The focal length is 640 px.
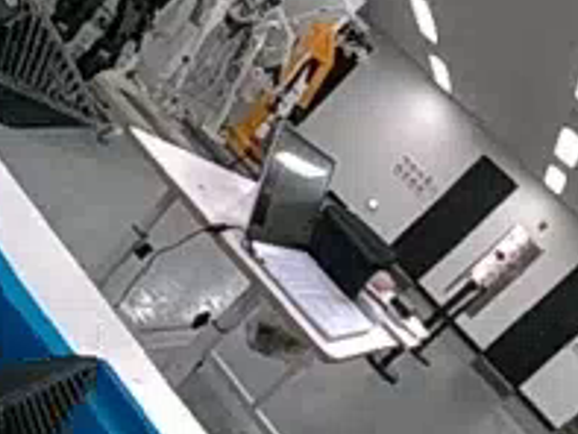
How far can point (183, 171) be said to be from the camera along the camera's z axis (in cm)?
127.6

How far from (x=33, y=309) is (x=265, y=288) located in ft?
2.677

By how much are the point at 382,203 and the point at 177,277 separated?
5914 millimetres

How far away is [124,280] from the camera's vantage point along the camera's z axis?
2477 millimetres

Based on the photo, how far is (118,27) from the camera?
3.327 meters

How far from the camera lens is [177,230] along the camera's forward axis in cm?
343.5

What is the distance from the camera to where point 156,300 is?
2584 mm

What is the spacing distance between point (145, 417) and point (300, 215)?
114.2 centimetres

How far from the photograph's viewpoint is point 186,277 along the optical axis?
301.9 cm

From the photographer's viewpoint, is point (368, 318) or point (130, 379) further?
point (368, 318)

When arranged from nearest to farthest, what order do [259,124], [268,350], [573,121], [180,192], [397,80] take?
[180,192]
[268,350]
[573,121]
[259,124]
[397,80]

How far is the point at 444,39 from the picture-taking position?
288.08 inches

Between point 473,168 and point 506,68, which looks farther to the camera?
point 473,168

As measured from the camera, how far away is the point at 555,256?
27.748ft

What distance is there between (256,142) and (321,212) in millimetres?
5330

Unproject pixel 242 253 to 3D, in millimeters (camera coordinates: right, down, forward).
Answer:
(-81, 65, 1114)

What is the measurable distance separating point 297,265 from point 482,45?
19.127 feet

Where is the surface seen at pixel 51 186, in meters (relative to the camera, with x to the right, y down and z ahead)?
(-0.952, -0.122, 2.583)

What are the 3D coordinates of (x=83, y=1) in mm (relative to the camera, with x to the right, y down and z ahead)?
(-996, -1046, 3145)

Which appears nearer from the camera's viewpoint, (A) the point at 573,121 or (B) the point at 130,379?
(B) the point at 130,379

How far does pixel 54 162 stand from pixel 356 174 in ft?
20.005

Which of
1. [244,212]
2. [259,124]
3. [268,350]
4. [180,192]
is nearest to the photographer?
[180,192]

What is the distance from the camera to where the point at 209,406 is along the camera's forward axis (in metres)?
2.144
